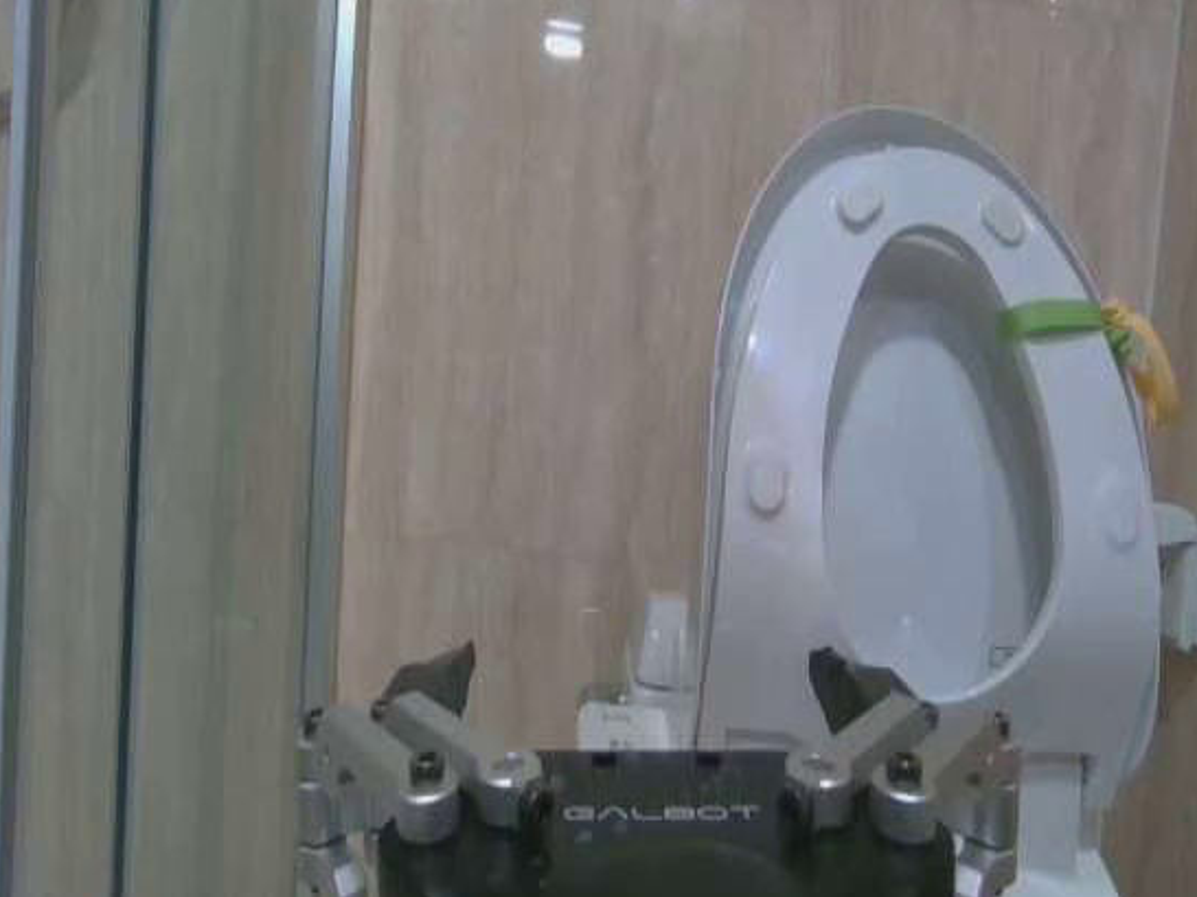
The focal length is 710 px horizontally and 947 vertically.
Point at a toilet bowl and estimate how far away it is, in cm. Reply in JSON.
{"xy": [928, 485], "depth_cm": 65.3}
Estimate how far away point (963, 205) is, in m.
0.614
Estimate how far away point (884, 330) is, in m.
0.653
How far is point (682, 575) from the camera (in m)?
0.922
